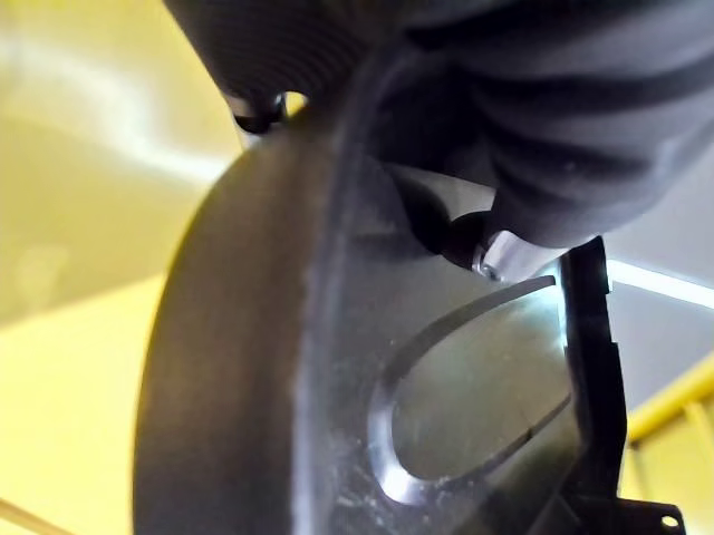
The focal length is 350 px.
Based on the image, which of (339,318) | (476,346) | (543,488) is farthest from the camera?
(543,488)

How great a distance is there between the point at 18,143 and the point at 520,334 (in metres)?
0.20

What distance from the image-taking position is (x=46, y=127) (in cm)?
12.1

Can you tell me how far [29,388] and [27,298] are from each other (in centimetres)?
3.6

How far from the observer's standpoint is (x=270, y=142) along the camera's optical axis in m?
0.07

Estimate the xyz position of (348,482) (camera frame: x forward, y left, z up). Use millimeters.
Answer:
(96, 5, -54)

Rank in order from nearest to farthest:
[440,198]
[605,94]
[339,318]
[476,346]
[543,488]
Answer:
[605,94], [339,318], [440,198], [476,346], [543,488]

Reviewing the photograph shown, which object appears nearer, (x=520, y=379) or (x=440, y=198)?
(x=440, y=198)

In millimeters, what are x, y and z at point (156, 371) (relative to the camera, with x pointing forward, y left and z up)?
(62, 37, -15)

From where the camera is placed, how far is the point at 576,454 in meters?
0.20

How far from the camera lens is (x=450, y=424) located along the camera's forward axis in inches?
4.81

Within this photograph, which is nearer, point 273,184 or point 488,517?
point 273,184

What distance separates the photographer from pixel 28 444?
5.42 inches

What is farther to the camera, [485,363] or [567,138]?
[485,363]

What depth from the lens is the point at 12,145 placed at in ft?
0.37

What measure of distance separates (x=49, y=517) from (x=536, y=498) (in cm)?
22.4

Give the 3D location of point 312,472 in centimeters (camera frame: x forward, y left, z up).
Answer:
(5.5, 0.8, -2.9)

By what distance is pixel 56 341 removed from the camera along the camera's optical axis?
0.461ft

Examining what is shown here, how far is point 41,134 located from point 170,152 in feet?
0.18

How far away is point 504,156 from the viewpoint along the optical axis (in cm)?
6.2

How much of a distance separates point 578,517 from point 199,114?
289 millimetres

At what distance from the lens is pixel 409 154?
0.09m

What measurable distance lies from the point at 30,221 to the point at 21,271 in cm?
1.8
